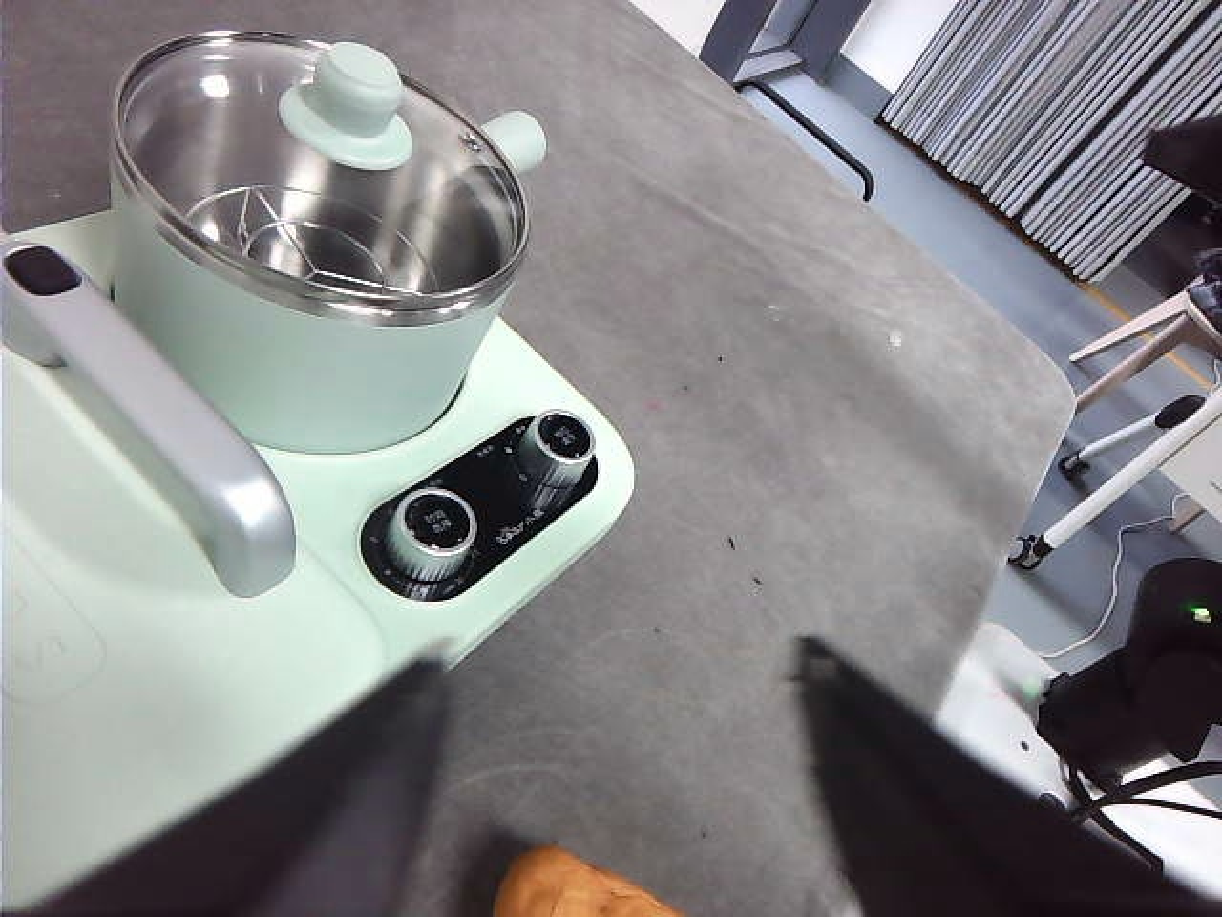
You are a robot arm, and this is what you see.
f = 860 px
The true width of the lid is four inches.
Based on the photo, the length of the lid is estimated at six inches.
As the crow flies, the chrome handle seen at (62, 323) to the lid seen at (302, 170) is five inches.
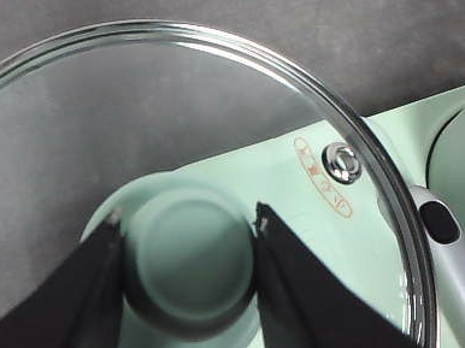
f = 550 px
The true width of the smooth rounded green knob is one inch.
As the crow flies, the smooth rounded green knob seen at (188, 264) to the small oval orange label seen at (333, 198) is four inches.
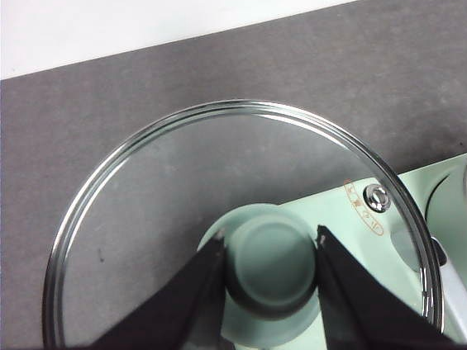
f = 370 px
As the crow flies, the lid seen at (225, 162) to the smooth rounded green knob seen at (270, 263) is twelve inches.
